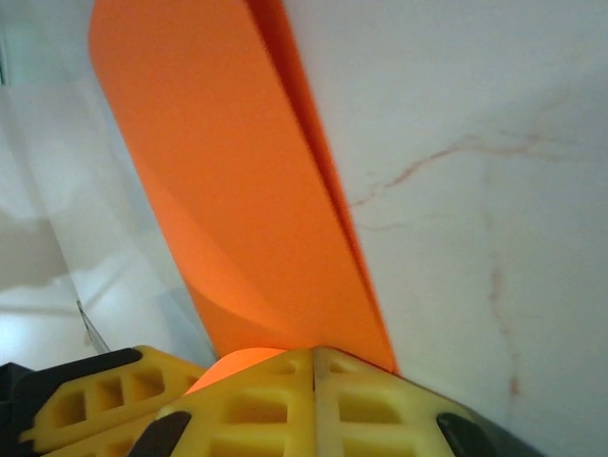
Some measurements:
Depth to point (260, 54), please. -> 77 mm
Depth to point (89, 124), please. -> 211 mm
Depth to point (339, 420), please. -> 62 mm
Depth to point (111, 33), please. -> 122 mm
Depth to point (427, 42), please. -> 50 mm
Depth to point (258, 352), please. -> 120 mm
